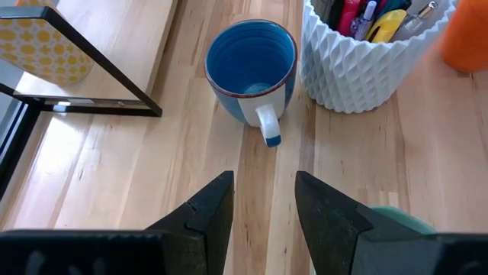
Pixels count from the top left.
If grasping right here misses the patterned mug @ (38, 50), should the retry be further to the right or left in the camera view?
Left.

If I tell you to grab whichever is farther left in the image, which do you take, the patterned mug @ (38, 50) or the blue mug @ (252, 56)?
The patterned mug.

